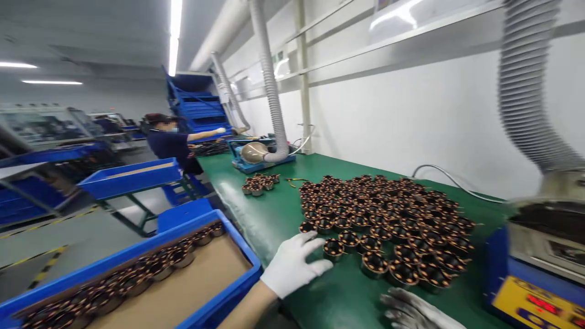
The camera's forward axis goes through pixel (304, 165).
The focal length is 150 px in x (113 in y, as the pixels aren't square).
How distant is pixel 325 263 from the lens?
0.290 m

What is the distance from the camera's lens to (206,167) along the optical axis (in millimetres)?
1107

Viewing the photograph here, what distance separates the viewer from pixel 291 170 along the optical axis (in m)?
1.139

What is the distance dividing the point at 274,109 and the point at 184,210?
3.510ft

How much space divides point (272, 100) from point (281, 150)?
0.385 meters

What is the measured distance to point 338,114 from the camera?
38.34 inches

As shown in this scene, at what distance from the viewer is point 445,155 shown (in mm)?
911

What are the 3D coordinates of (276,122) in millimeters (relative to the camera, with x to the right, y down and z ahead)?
(-160, -331, 842)

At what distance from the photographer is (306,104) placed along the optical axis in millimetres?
983

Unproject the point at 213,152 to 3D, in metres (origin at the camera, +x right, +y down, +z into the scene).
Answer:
(-0.880, -0.167, 1.415)

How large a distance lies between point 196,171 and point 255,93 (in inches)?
61.46

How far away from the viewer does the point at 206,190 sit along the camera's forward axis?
193.8 centimetres

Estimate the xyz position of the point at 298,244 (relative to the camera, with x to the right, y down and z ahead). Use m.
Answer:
(-0.012, 0.227, 0.314)

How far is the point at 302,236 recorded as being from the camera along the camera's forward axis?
1.121 ft

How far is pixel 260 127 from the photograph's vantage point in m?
1.818
